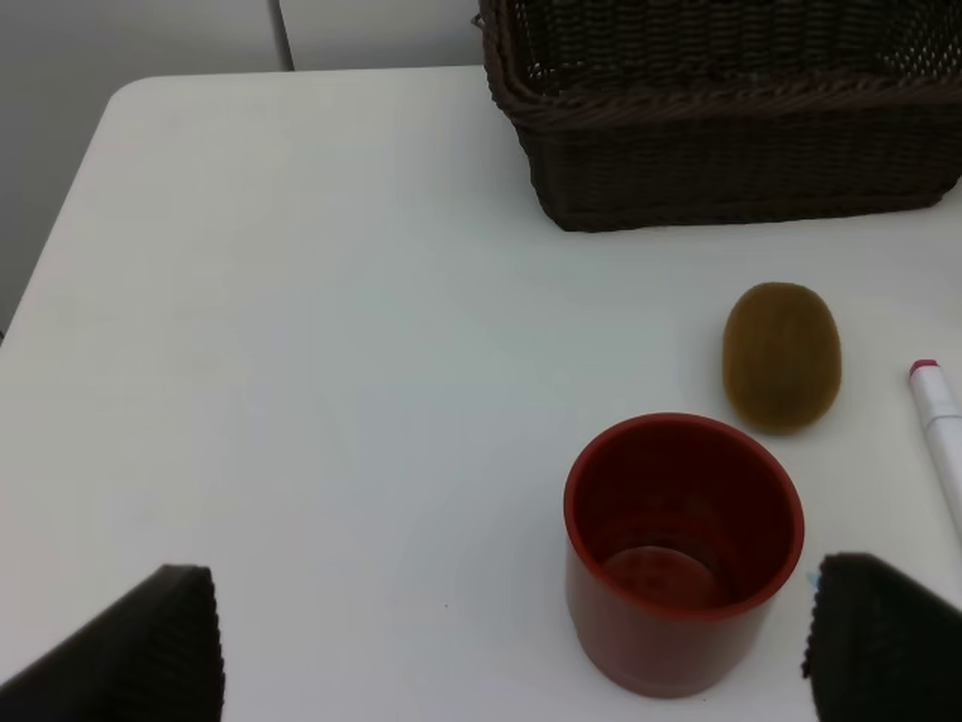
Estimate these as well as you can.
If you swept your eyes up from the bottom edge of the picture, which of the kiwi at (780,354) or the red cup at (684,549) would you come to first?
the red cup

Would tapping the kiwi at (780,354) from the right move it closer to the middle of the image?
yes

